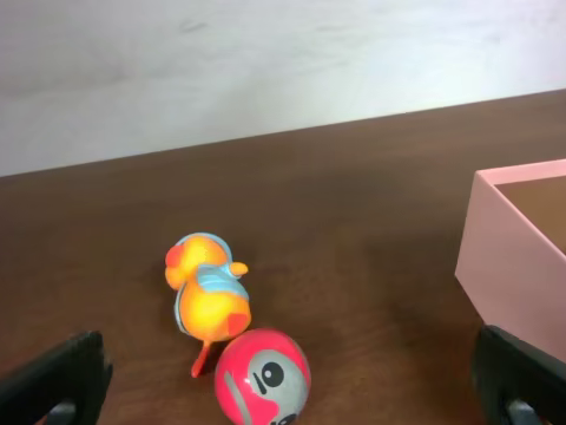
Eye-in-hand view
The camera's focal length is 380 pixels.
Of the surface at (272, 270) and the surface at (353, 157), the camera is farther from the surface at (353, 157).
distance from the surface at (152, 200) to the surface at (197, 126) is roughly 17.2 centimetres
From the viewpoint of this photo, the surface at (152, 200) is 49.0 centimetres away.
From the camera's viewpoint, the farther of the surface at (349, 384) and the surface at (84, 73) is the surface at (84, 73).
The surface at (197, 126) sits 61.1 centimetres from the camera.
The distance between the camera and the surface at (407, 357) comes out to 26.5 centimetres.
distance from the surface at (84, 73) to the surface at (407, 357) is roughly 55.4 centimetres
